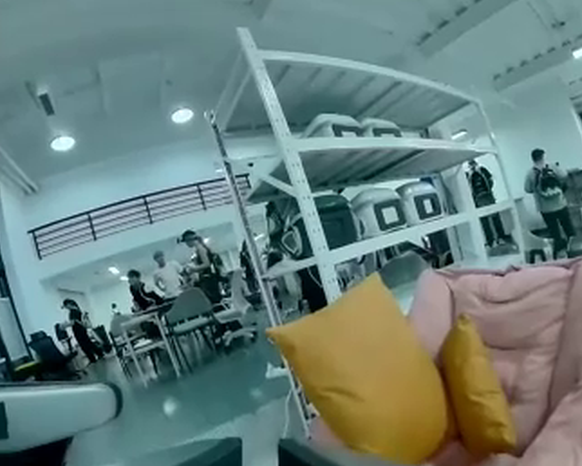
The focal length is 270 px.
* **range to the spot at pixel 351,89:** 58.1 inches
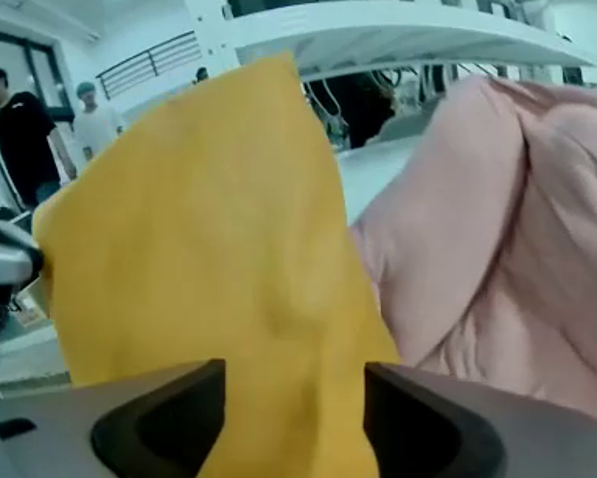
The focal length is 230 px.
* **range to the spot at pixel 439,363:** 9.8 inches
